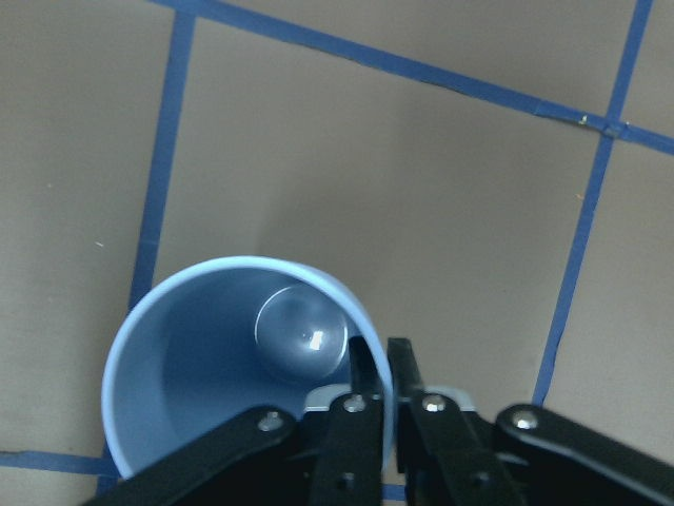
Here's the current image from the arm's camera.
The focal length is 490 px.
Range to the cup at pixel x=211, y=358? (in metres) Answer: about 0.203 metres
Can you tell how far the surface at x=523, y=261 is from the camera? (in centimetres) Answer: about 28.9 centimetres
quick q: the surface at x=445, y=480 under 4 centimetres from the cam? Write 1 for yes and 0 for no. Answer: 0
